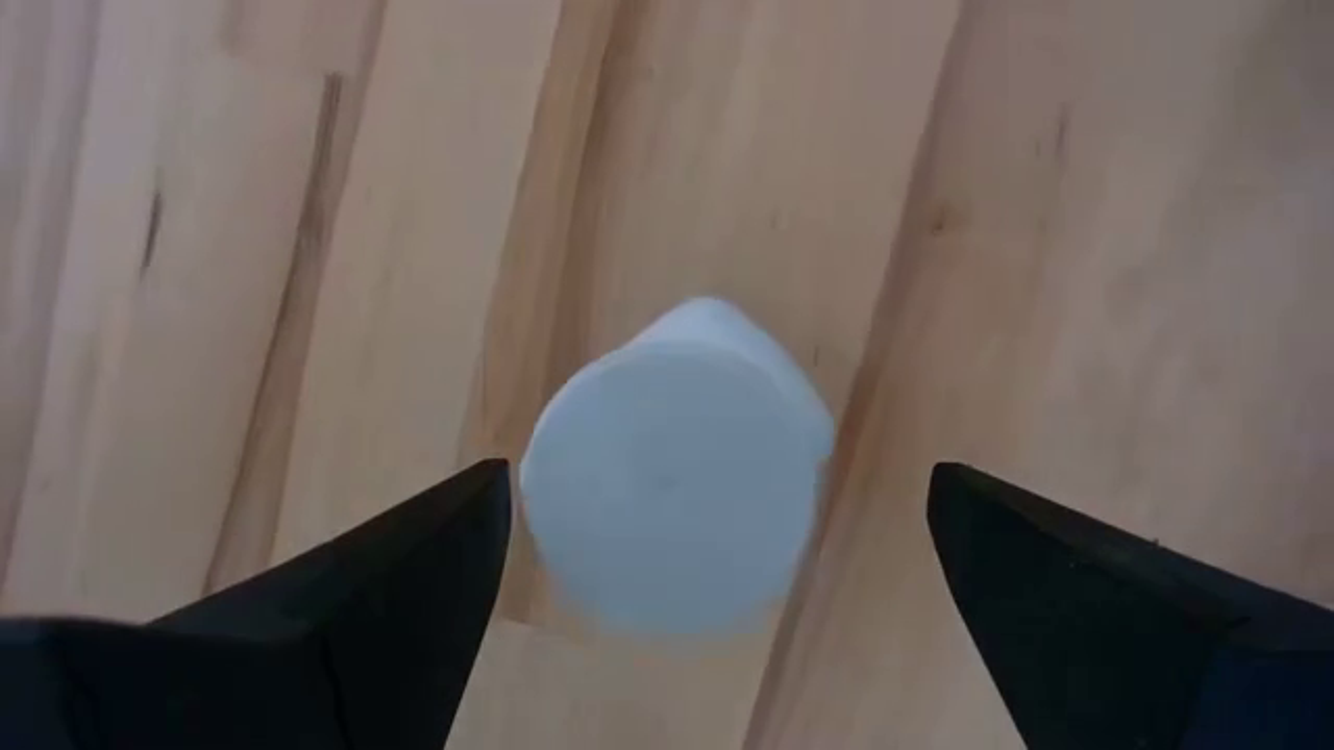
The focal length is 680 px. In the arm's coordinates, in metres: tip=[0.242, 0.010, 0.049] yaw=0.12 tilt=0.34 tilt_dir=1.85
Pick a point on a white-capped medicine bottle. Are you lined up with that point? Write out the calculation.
White-capped medicine bottle: at (676, 469)
Where the gripper would land: (734, 498)
Error right in the picture ≈ -0.008 m
Error up in the picture ≈ 0.008 m
Picture right, in the arm's axes = (cos(yaw), sin(yaw)) = (cos(0.12), sin(0.12)) = (0.993, 0.120)
Picture up, in the arm's axes = (-sin(yaw), cos(yaw)) = (-0.120, 0.993)
Move = error right × picture right + error up × picture up = -0.008 × (0.993, 0.120) + 0.008 × (-0.120, 0.993) = (-0.009, 0.007) m
Target = tip + move = (0.242, 0.010) + (-0.009, 0.007) = (0.233, 0.017) m
Distance to move = √((-0.009)² + 0.007²) = 0.011 m
Lined up (within 0.02 m)? 0.011 < 0.02, so yes
